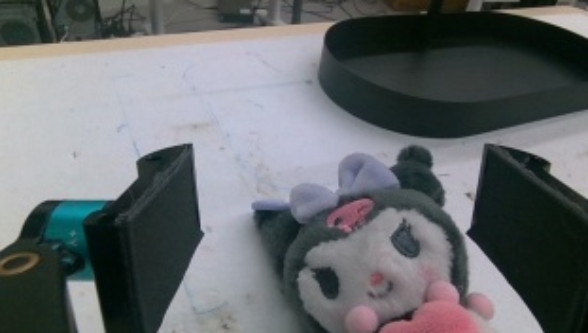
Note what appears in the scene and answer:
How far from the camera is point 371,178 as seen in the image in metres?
0.167

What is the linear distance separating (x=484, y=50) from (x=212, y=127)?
320 millimetres

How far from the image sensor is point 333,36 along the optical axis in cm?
35.0

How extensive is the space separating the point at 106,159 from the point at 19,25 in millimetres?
1231

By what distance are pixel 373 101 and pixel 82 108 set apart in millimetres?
196

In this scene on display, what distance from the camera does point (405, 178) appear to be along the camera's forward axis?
17.9 centimetres

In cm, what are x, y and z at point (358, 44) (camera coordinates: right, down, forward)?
(5.9, -11.2, 37.7)

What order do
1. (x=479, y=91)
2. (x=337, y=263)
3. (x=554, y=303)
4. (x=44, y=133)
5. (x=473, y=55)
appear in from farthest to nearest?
1. (x=473, y=55)
2. (x=479, y=91)
3. (x=44, y=133)
4. (x=337, y=263)
5. (x=554, y=303)

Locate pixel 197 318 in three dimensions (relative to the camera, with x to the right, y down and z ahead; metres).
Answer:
(-0.039, 0.062, 0.167)

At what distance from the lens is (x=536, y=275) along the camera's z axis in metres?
0.083

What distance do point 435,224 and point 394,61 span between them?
271 mm

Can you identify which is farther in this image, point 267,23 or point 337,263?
point 267,23

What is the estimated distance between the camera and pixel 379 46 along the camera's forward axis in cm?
38.9

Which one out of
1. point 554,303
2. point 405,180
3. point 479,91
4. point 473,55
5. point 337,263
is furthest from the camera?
point 473,55

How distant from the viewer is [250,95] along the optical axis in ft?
1.013

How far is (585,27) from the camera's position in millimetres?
547

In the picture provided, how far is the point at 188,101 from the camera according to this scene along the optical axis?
294 mm

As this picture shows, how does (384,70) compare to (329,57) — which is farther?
(384,70)

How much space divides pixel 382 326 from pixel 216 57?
28.2 cm

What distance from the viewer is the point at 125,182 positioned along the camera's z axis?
223 millimetres

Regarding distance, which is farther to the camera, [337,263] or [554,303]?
[337,263]

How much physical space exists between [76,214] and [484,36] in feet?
1.554

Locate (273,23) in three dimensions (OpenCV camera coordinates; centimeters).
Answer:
(-10.1, -70.1, 201.5)
